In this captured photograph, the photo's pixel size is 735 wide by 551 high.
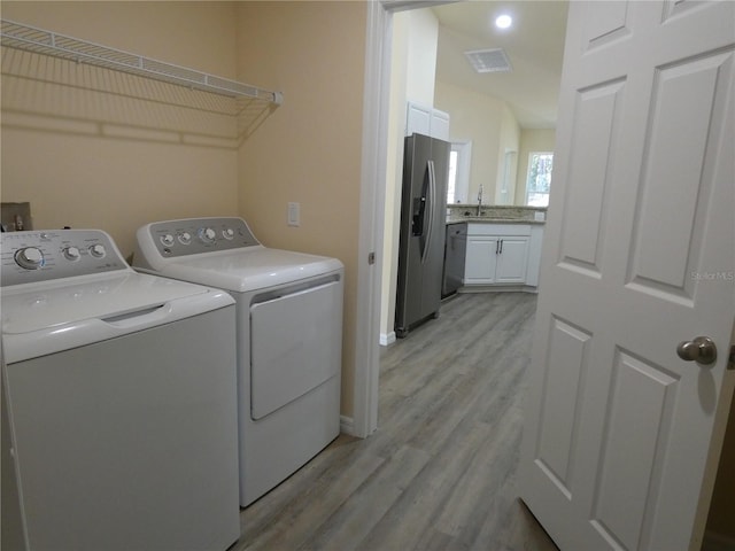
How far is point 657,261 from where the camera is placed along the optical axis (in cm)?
119

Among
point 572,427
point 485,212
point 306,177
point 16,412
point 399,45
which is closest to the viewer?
point 16,412

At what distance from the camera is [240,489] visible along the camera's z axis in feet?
5.73

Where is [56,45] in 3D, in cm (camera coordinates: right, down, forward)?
(-112, -83, 163)

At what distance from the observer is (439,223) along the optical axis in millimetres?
4074

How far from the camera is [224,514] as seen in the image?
1.55 metres

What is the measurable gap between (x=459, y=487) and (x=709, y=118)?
63.2 inches

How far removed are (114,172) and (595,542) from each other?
226cm

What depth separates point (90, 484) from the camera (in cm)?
114

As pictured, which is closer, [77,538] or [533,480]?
[77,538]

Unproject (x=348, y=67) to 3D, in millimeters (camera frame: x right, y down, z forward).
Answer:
(-86, -941, 2039)

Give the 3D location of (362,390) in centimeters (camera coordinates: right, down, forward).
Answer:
(-3, 58, 225)

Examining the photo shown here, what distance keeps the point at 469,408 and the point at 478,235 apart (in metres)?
3.10

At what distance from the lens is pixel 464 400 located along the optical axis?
8.97 ft

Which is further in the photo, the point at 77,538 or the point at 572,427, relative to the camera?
the point at 572,427

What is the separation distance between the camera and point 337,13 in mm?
2023

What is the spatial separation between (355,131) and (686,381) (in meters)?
1.57

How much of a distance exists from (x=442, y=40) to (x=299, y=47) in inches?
138

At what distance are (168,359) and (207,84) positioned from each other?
1.36 metres

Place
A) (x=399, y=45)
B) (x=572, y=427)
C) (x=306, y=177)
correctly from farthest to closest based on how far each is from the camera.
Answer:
(x=399, y=45) → (x=306, y=177) → (x=572, y=427)

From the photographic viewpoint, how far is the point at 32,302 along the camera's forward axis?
1.29 m

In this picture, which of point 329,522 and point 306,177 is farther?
point 306,177

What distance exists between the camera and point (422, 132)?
149 inches
